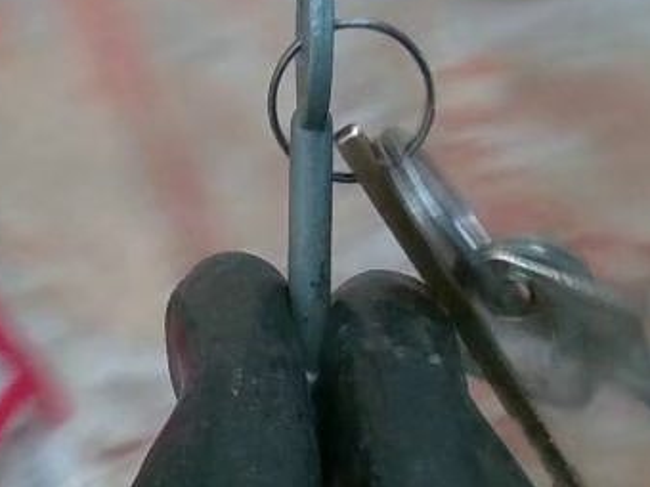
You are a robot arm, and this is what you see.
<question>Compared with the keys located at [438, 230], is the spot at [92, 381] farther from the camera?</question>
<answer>yes</answer>
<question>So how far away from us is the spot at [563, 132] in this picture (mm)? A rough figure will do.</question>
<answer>354 millimeters</answer>
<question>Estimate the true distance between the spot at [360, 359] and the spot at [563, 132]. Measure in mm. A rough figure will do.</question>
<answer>300 millimeters</answer>
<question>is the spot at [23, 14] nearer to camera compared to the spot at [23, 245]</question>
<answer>yes</answer>
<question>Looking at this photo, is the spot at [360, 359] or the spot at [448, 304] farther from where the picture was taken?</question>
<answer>the spot at [448, 304]</answer>
